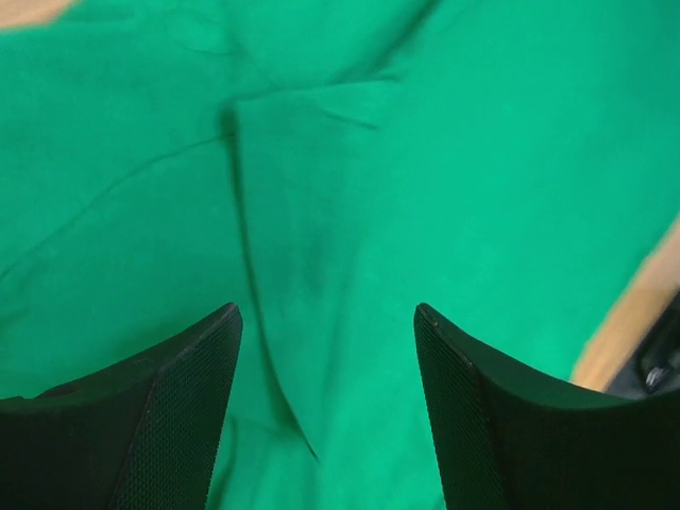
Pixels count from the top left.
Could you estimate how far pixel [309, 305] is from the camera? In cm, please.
roughly 20.5 cm

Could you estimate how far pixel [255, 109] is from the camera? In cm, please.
roughly 17.7 cm

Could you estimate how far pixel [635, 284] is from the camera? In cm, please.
roughly 38.4 cm

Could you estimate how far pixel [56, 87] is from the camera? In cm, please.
roughly 14.1 cm

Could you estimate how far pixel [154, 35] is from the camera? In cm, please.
roughly 15.4 cm

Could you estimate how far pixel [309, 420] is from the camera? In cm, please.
roughly 21.4 cm

